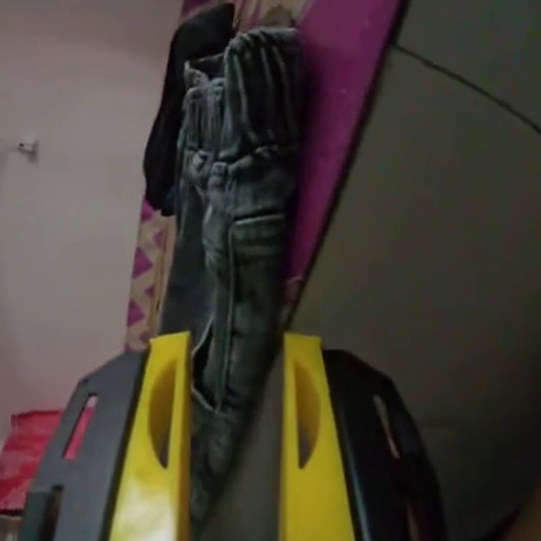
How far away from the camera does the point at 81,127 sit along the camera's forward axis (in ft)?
6.77

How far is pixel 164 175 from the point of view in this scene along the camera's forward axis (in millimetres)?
737

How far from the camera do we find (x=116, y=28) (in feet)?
6.07

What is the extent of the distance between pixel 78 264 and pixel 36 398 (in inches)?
59.88

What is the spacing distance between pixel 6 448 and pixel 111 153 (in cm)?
278.9

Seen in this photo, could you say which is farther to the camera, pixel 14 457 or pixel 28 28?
pixel 14 457

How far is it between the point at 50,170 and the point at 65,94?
0.48 m

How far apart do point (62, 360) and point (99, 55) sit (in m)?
2.29

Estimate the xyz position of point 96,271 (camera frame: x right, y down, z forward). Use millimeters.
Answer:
(-1197, -22, 2533)

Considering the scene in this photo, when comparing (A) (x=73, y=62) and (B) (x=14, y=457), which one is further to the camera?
(B) (x=14, y=457)

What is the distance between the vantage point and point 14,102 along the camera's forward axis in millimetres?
1882

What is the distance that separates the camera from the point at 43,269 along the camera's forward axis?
243.3 centimetres

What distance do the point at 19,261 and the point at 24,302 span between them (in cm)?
35.3

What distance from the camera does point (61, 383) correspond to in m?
2.96

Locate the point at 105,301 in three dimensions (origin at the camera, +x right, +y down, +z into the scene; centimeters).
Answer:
(-120.0, 19.9, 266.0)

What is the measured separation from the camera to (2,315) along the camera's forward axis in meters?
2.53

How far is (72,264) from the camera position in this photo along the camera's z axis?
8.100 feet

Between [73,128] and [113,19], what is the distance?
664mm

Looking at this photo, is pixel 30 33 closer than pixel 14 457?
Yes

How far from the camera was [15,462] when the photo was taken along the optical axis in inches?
105.52

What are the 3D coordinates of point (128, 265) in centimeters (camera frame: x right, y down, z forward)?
(-96.9, -5.1, 256.0)
